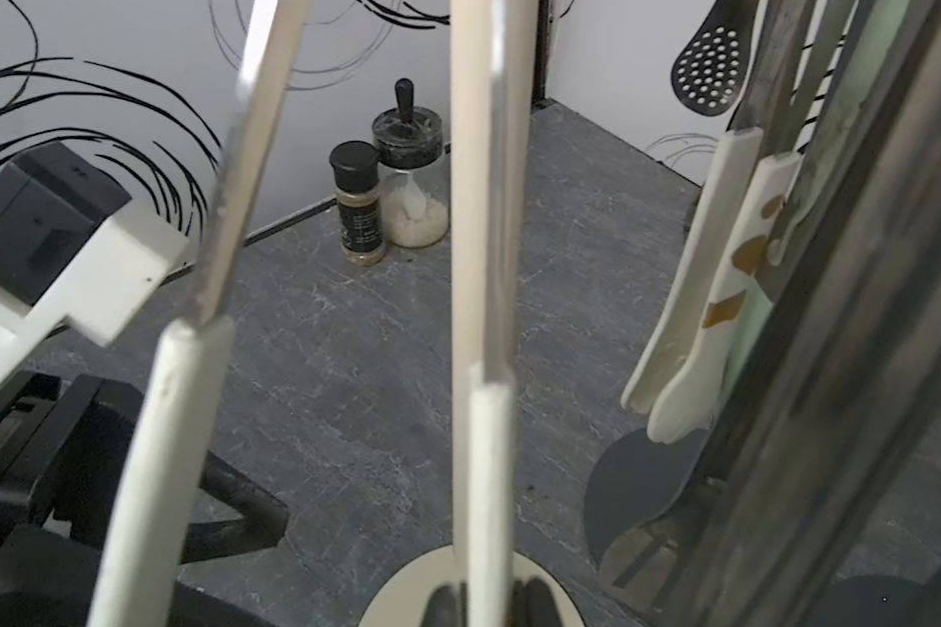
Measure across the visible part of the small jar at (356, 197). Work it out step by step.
True span ≈ 11.0 cm
Edges: (351, 141), (364, 265)
Span in pixels = √((364 - 351)² + (265 - 141)²) = 125 px
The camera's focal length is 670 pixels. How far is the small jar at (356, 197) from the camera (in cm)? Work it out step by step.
Distance from the camera = focal length · true span / span in pixels = 670 · 11.0 / 125 = 59.0 cm
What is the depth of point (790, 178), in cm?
22.6
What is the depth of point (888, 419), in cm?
9.1
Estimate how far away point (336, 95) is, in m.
0.714
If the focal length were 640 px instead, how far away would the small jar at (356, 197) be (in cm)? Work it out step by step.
Distance from the camera = focal length · true span / span in pixels = 640 · 11.0 / 125 = 56.3 cm
